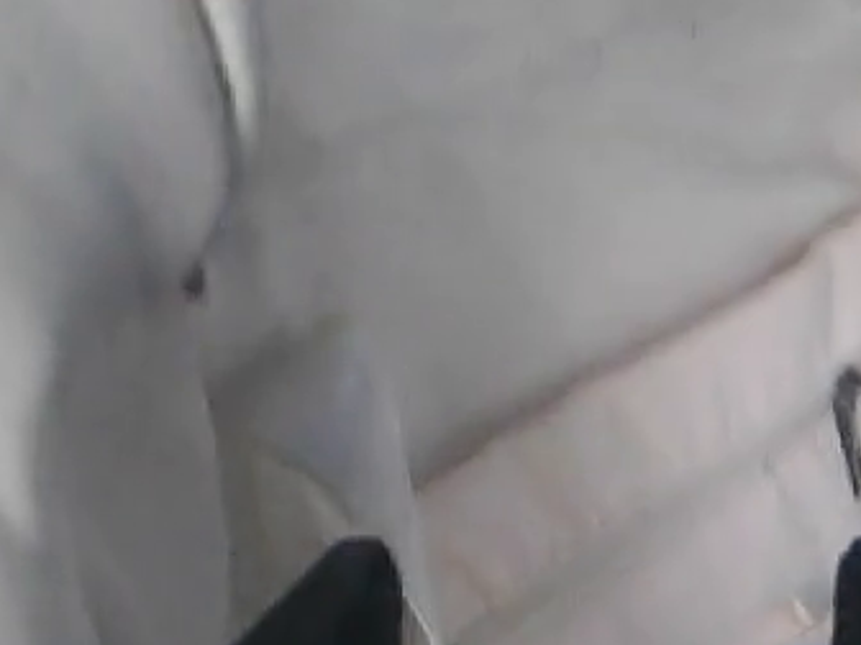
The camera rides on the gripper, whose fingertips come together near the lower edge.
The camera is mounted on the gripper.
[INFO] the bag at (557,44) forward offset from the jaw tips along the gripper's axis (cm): 19.3
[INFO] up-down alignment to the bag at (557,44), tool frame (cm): up 2.3
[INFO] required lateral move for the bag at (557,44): left
